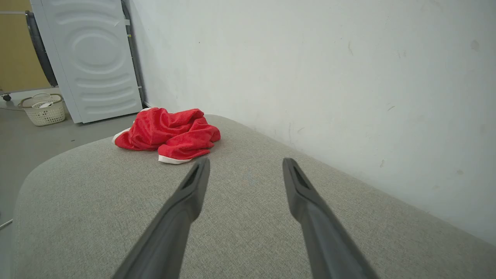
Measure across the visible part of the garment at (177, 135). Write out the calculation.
Real size ≈ 21.7 cm
Opposite edges: (117, 134), (220, 137)
Size in pixels = √((220 - 117)² + (137 - 134)²) = 103 px
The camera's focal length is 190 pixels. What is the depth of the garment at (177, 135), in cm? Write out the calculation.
Depth = focal length · real size / size in pixels = 190 · 21.7 / 103 = 40.0 cm
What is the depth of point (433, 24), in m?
0.30
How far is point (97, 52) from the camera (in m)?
1.24
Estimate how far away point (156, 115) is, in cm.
40.8
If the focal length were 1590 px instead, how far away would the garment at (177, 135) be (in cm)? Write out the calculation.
Depth = focal length · real size / size in pixels = 1590 · 21.7 / 103 = 335.0 cm
